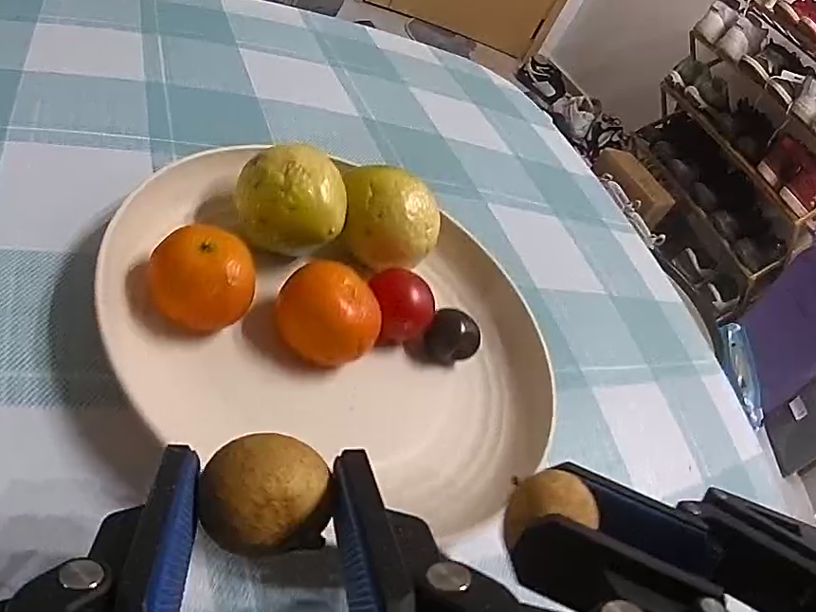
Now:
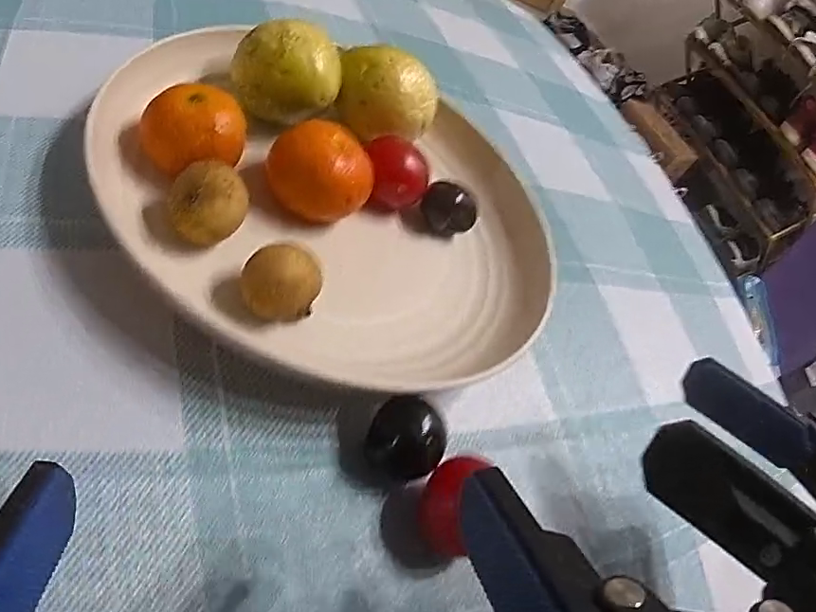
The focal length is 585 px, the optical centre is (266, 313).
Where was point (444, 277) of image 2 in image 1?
[450, 406]
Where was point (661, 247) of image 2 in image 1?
[652, 333]
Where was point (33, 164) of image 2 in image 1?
[39, 308]
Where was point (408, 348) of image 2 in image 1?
[418, 487]
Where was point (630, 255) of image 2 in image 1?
[622, 348]
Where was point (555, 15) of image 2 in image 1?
[530, 63]
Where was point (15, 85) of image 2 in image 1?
[13, 210]
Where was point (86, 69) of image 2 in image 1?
[84, 187]
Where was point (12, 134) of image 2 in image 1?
[15, 271]
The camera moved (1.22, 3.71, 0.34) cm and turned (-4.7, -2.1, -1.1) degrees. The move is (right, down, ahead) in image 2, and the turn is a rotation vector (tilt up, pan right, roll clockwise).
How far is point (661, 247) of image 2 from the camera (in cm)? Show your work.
Match in image 1: (652, 333)
Lens distortion: too large to triangulate
Depth ≈ 33.6 cm
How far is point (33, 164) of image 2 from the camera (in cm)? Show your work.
Match in image 1: (39, 308)
Lens distortion: too large to triangulate
Depth ≈ 21.0 cm
